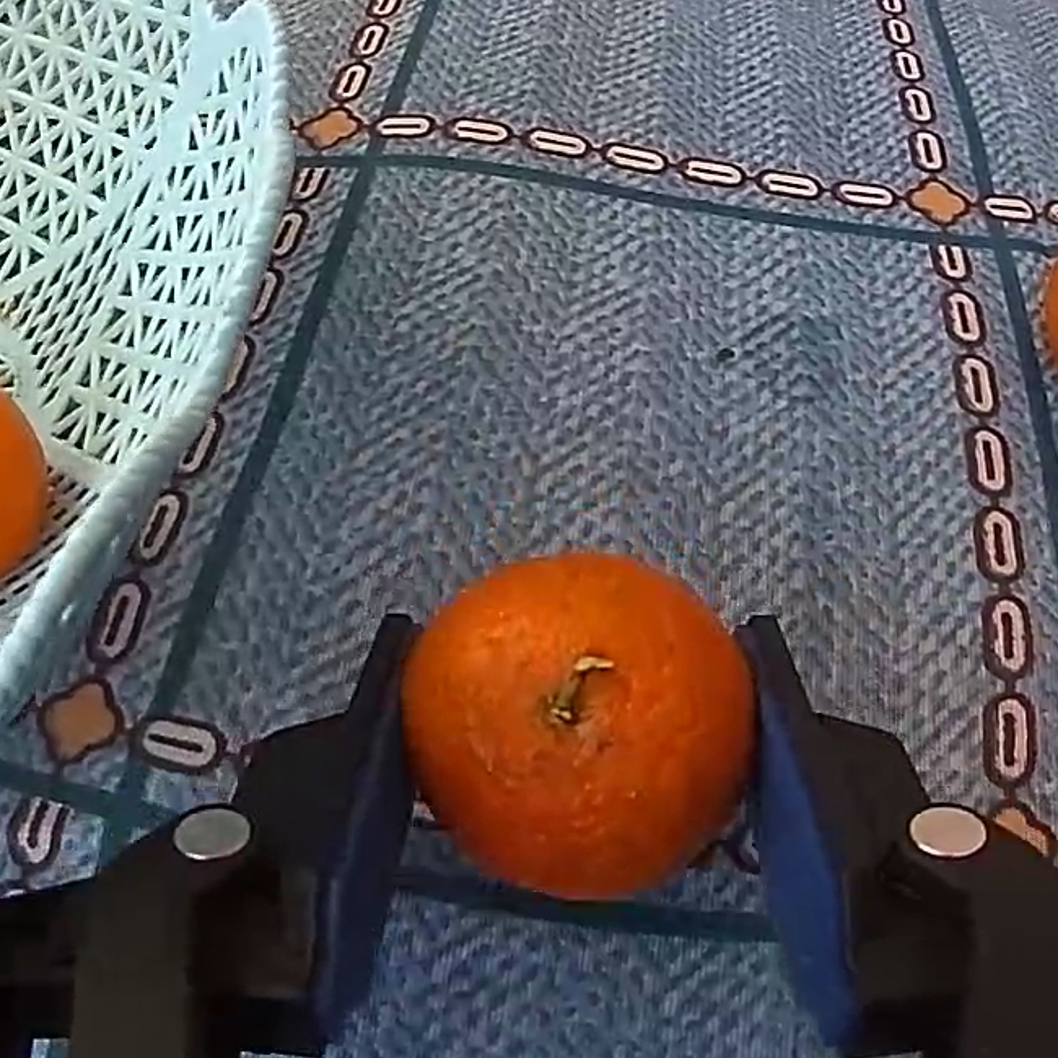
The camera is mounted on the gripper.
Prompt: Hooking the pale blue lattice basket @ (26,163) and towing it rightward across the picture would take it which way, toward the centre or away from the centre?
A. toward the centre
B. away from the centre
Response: A. toward the centre

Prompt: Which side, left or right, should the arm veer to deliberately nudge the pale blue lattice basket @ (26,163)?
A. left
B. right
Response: A. left

